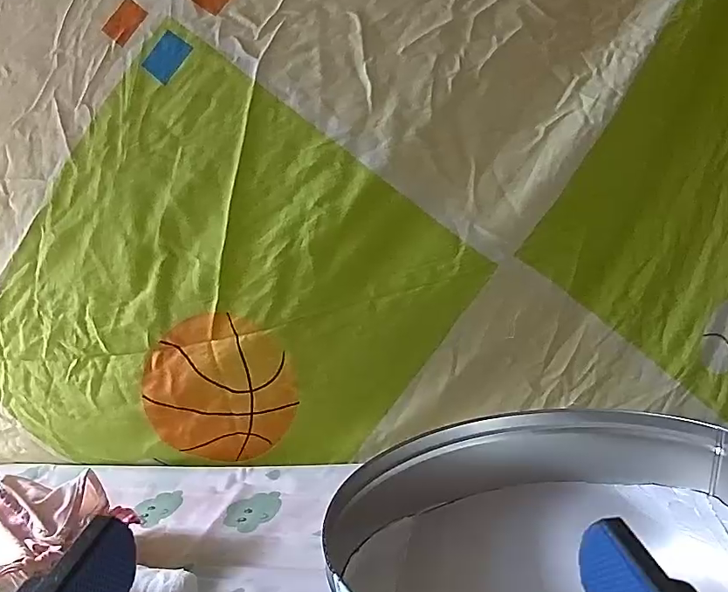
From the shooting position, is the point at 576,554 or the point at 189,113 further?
the point at 189,113

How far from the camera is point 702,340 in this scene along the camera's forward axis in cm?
40.8

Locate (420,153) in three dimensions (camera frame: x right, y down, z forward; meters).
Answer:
(0.043, -0.110, 0.399)

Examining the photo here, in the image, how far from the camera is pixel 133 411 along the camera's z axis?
46.0cm

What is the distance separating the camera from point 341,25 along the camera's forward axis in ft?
1.28

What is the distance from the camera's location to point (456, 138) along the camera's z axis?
0.40 metres

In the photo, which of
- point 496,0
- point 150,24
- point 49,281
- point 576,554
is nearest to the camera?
point 576,554

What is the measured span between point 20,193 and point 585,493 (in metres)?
0.56

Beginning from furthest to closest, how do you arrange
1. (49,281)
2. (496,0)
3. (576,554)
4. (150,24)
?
(49,281)
(150,24)
(496,0)
(576,554)

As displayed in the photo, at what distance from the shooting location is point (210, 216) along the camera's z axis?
0.42m

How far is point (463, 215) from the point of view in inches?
15.99

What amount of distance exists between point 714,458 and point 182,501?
429 millimetres

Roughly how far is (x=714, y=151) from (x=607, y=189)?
120 millimetres

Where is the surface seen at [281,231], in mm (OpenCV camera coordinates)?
(-64, -51, 415)

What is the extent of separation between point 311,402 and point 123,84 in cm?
33.0

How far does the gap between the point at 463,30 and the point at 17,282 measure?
0.46 meters

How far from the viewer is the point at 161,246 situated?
42.8 cm

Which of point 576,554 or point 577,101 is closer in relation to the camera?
point 576,554

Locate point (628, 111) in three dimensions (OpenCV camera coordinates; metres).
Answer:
(0.212, -0.155, 0.379)

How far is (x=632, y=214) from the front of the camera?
0.41m

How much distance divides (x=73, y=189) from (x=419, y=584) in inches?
16.84

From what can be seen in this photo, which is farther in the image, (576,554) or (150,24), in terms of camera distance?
(150,24)

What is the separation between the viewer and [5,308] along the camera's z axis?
1.499ft
